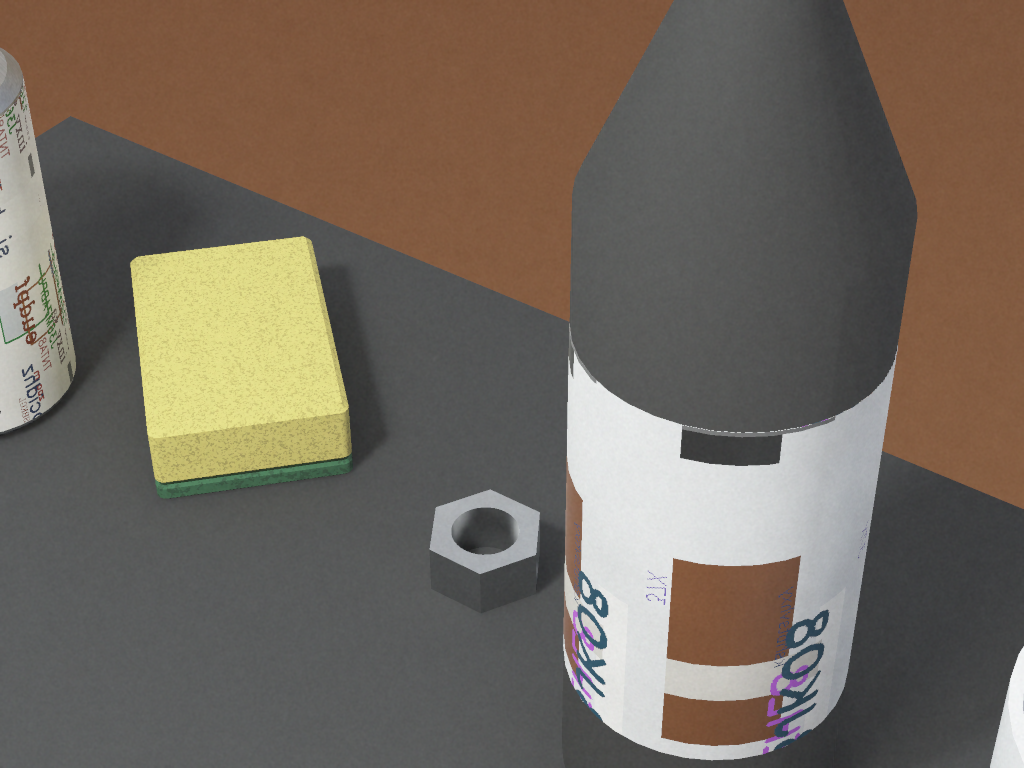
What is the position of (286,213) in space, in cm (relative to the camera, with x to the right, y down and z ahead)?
(-8.7, -6.5, 75.9)

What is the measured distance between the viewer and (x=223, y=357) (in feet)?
2.117

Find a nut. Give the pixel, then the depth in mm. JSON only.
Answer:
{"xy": [490, 571], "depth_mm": 586}

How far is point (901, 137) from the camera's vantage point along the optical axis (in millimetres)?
2401

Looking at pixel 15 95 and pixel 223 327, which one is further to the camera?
pixel 223 327

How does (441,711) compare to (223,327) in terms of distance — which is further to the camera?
(223,327)

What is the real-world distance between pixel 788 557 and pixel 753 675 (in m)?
0.039

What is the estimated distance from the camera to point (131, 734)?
56.0 cm

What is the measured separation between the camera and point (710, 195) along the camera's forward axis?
404mm

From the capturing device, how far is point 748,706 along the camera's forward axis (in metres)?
0.489

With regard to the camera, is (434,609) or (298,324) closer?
(434,609)

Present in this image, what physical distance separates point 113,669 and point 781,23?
0.974 ft

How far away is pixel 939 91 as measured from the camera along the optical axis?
2.482m

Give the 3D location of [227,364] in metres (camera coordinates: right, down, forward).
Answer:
(-0.092, -0.006, 0.642)

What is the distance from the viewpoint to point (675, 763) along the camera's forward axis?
0.504m

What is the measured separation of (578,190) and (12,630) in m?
0.255

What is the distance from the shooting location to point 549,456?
65.1cm

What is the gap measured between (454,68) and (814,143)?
2.163m
